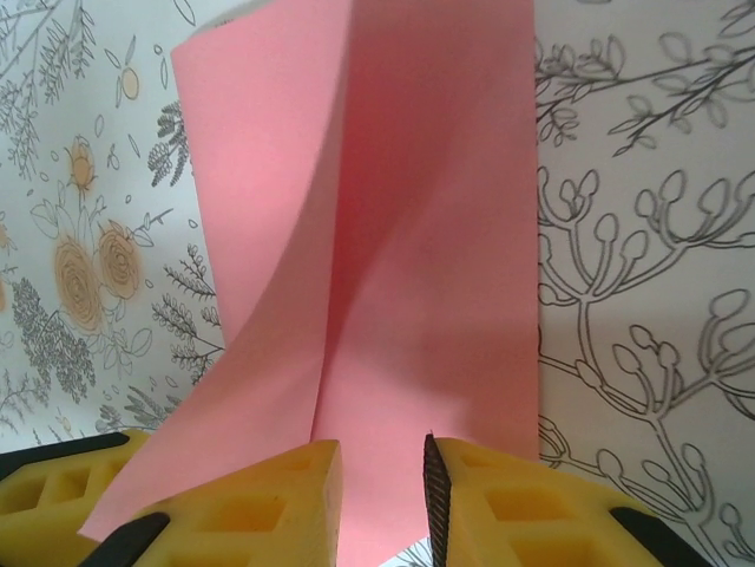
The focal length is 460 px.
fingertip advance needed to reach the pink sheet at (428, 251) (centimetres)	2
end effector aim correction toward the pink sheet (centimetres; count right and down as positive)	[+1, -4]
